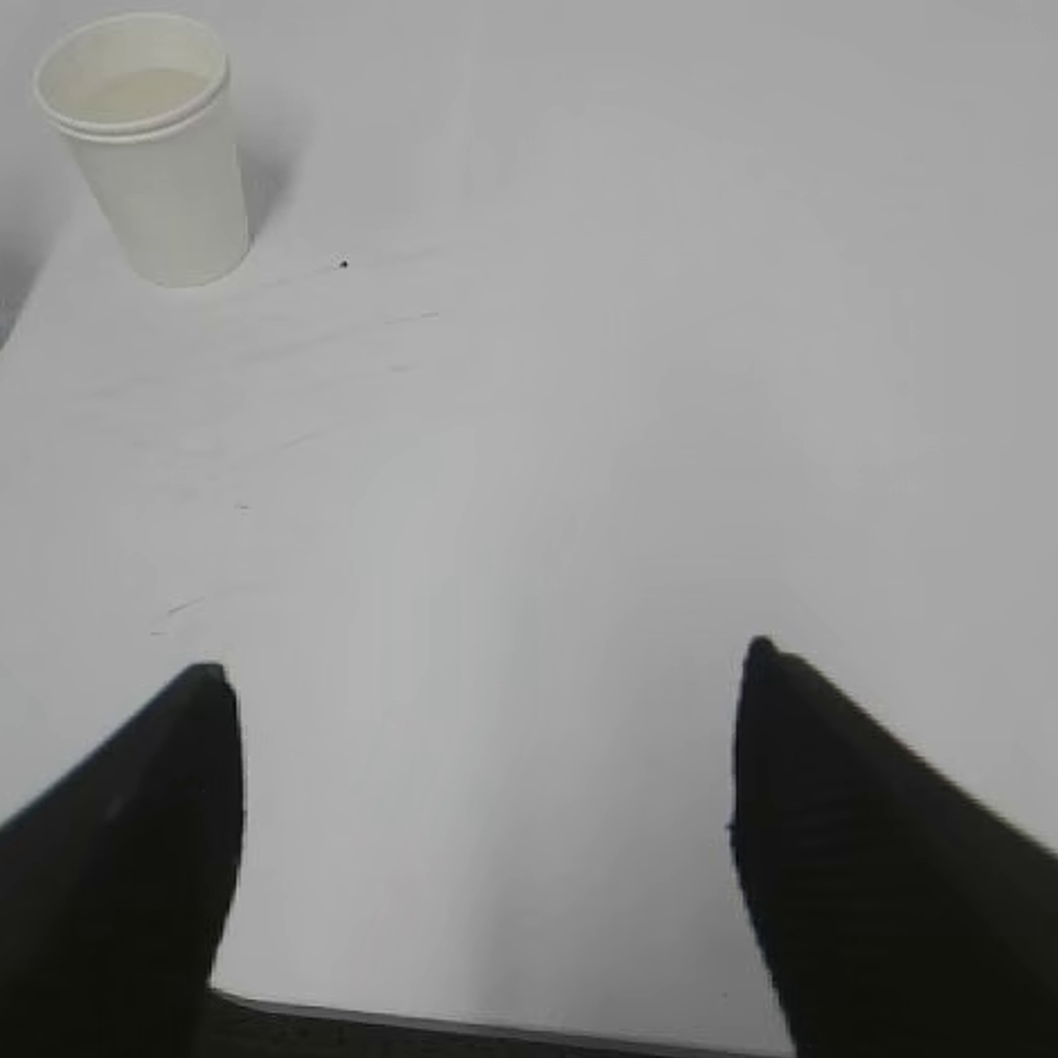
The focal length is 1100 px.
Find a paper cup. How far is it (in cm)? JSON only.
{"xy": [129, 88], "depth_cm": 43.5}
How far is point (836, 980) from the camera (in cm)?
9.4
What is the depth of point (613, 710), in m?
0.356
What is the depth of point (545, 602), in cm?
38.0
